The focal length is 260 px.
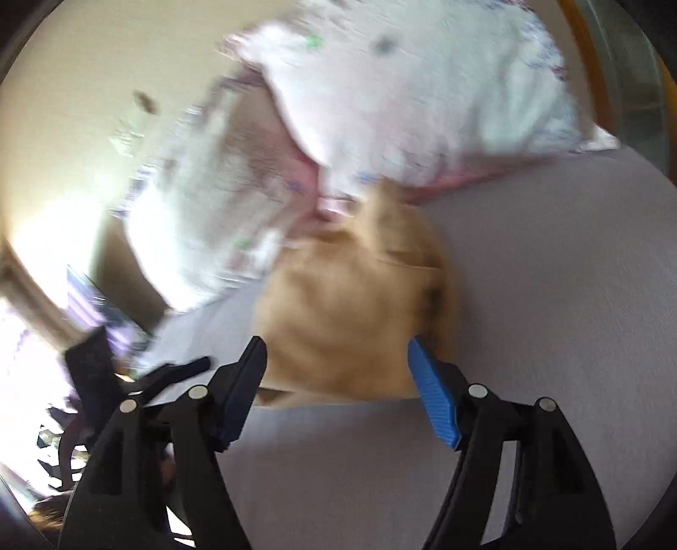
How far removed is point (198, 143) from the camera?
32.5 cm

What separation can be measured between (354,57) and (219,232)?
1.081ft

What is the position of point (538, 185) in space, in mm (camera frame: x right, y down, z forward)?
(235, -105, 223)

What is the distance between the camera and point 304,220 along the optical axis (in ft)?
1.281

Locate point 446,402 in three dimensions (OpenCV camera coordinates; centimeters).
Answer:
(3.6, 4.2, 7.4)

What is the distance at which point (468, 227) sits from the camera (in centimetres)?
25.4

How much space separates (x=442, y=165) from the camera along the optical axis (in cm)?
28.4

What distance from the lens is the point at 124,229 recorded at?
682 mm

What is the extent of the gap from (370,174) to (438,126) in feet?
0.349

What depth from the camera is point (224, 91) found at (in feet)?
0.949

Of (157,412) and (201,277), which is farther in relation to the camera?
(201,277)

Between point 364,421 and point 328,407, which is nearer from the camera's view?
point 364,421

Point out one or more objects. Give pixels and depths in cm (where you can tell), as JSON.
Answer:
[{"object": "pillows", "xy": [381, 105], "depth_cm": 23.5}, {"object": "window", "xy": [26, 339]}, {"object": "tan garment", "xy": [351, 321]}]

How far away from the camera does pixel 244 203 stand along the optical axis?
374 mm

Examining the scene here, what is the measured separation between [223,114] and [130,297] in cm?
90.5

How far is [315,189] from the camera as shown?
384 mm

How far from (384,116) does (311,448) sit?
13.24 inches

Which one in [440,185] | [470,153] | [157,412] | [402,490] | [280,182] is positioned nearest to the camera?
[157,412]
